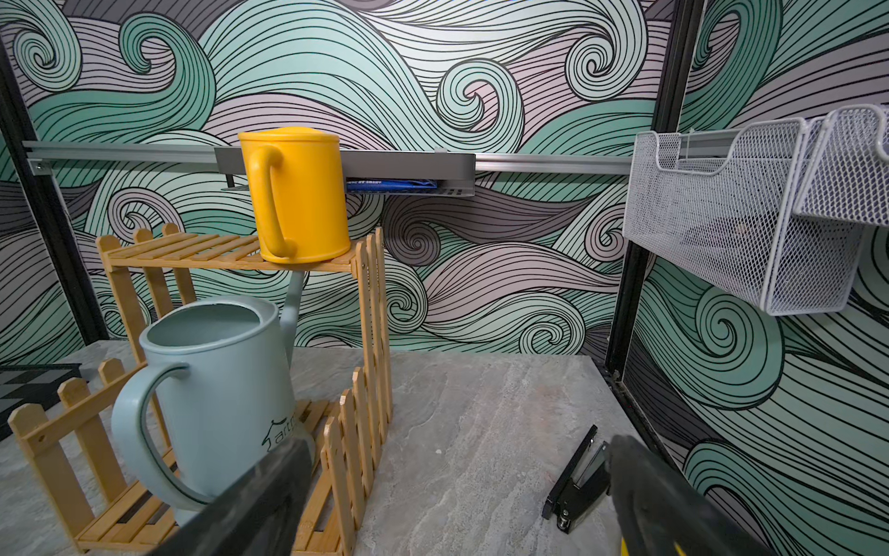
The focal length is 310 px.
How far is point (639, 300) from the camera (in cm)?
62.1
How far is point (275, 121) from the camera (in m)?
0.604
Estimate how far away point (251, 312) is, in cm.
33.2
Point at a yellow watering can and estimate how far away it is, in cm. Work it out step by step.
Position in the image: (291, 157)
Opposite edges: (252, 200), (344, 189)
Apparent size = √((344 - 252)² + (200 - 189)²) = 93 px
Physical size ≈ 9.4 cm
Distance = focal length · physical size / apparent size = 310 · 9.4 / 93 = 31.3 cm
